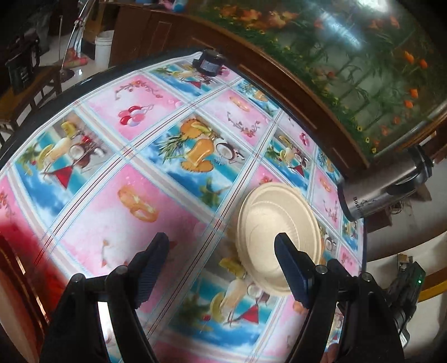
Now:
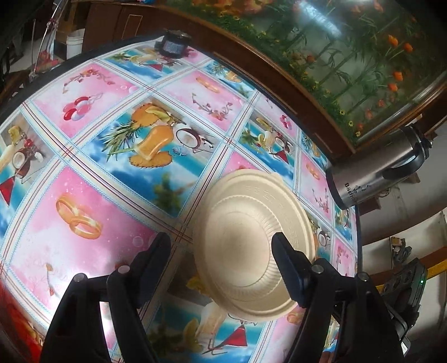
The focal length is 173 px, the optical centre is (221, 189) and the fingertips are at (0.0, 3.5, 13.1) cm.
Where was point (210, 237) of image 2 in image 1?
[241, 231]
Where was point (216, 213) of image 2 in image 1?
[248, 213]
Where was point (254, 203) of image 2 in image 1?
[275, 207]
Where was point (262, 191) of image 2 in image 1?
[283, 200]
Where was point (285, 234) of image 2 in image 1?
[295, 237]
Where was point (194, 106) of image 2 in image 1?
[229, 123]
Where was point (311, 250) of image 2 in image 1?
[318, 253]
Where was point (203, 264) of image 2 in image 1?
[234, 248]
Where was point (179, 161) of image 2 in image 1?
[218, 169]
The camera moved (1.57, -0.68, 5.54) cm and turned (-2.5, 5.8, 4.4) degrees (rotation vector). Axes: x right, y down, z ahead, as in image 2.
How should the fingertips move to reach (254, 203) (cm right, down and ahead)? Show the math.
In image 1: (275, 207)
Lens distortion: small
With the camera's turn undone = (275, 207) rotated by (2.5, -5.8, -4.4) degrees = (257, 196)
Disparity in y = 196 - 203 = -7 px, too small to triangulate
Estimated depth: about 19.5 cm
Right of the camera = (x - centre x) * depth / focal length = (254 - 221) * 19.5 / 173 = 3.7 cm
Down from the camera = (y - centre y) * depth / focal length = (203 - 189) * 19.5 / 173 = 1.6 cm
From the fingertips = (right, down, depth) - fingertips = (3.7, 1.6, 19.5) - (0.0, 3.5, 13.1) = (3.7, -1.9, 6.4) cm
Between the fingers? no
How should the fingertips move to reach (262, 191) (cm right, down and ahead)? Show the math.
In image 1: (283, 200)
Lens distortion: small
With the camera's turn undone = (283, 200) rotated by (2.5, -5.8, -4.4) degrees = (264, 188)
Disparity in y = 188 - 191 = -3 px, too small to triangulate
Estimated depth: about 18.3 cm
Right of the camera = (x - centre x) * depth / focal length = (262 - 221) * 18.3 / 173 = 4.3 cm
Down from the camera = (y - centre y) * depth / focal length = (191 - 189) * 18.3 / 173 = 0.2 cm
From the fingertips = (right, down, depth) - fingertips = (4.3, 0.2, 18.3) - (0.0, 3.5, 13.1) = (4.3, -3.3, 5.2) cm
Between the fingers? no
